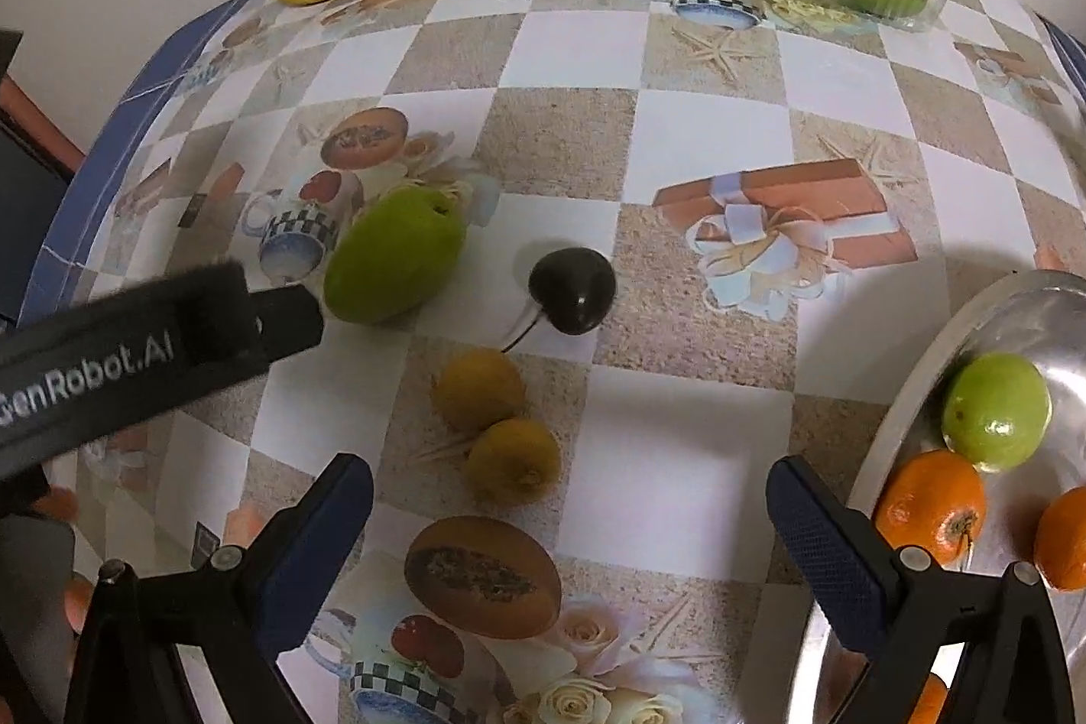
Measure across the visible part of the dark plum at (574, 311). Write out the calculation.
Physical size ~ 2.5 cm
Edge pixels: (528, 293), (602, 322)
Apparent size = sqrt((602 - 528)**2 + (322 - 293)**2) = 79 px
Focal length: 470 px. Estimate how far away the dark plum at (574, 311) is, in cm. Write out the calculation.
Distance from the camera = focal length * physical size / apparent size = 470 * 2.5 / 79 = 14.9 cm
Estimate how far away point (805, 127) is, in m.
0.17
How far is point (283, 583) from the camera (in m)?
0.06
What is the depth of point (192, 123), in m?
0.26
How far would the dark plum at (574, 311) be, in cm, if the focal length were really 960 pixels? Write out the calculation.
Distance from the camera = focal length * physical size / apparent size = 960 * 2.5 / 79 = 30.4 cm
